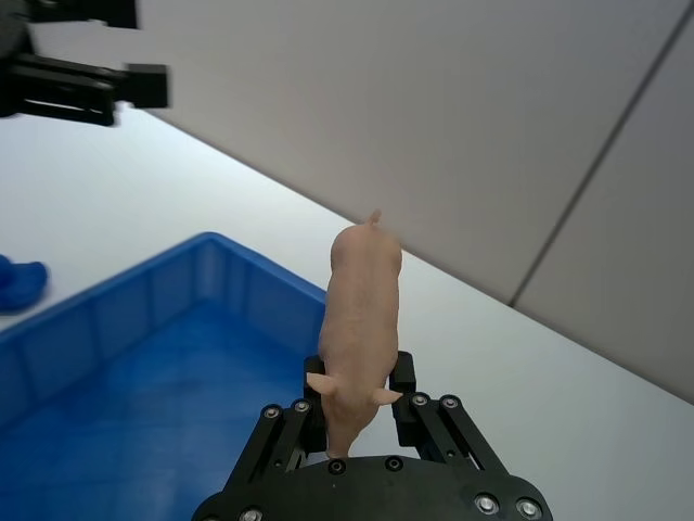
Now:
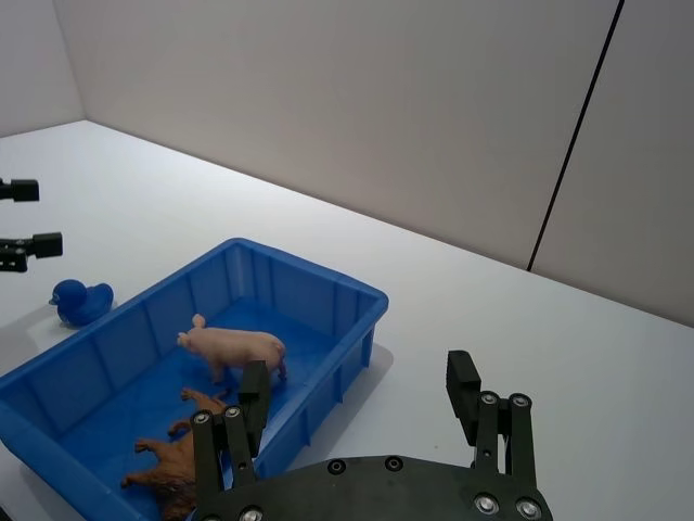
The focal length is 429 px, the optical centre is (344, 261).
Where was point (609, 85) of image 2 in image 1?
[636, 134]
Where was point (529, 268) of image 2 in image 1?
[512, 304]
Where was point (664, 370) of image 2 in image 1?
[641, 435]
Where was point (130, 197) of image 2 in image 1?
[85, 157]
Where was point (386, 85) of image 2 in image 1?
[397, 86]
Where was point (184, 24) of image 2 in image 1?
out of view
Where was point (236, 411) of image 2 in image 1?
on the gripper
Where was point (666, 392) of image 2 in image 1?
[643, 460]
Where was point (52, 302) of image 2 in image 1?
out of view
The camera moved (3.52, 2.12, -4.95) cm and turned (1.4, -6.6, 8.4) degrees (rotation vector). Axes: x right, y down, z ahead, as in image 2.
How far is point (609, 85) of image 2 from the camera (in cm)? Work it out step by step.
Same point in image 1: (636, 134)
Lens distortion: small
Corrected for the turn = (636, 134) rotated by (-1.4, 6.6, -8.4) degrees = (688, 86)
Disparity in x = 688 − 609 = 79 px
Pixels from centre = 688 − 344 = 344 px
Depth = (focal length × move right − pixels from centre × move ahead) ÷ disparity = (429 × 3.52 − 344 × (-4.95)) ÷ 79 = (1510.08 − (-1702.8)) ÷ 79 = 3212.88 ÷ 79 = 40.7 cm
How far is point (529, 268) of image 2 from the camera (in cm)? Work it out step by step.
Same point in image 1: (512, 304)
Lens distortion: small
Corrected for the turn = (512, 304) rotated by (-1.4, 6.6, -8.4) degrees = (578, 287)
Disparity in x = 578 − 529 = 49 px
Pixels from centre = 578 − 344 = 234 px
Depth = (focal length × move right − pixels from centre × move ahead) ÷ disparity = (429 × 3.52 − 234 × (-4.95)) ÷ 49 = (1510.08 − (-1158.3)) ÷ 49 = 2668.38 ÷ 49 = 54.5 cm
